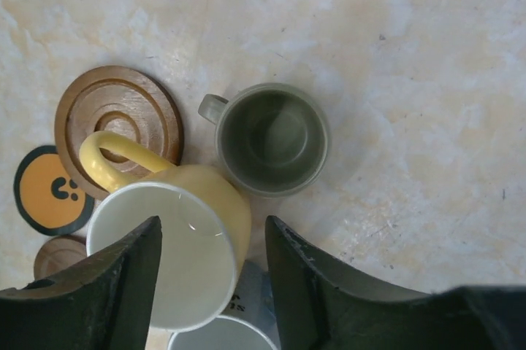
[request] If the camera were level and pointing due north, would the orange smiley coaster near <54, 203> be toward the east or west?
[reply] west
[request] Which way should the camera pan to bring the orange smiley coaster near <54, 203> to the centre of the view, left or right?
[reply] left
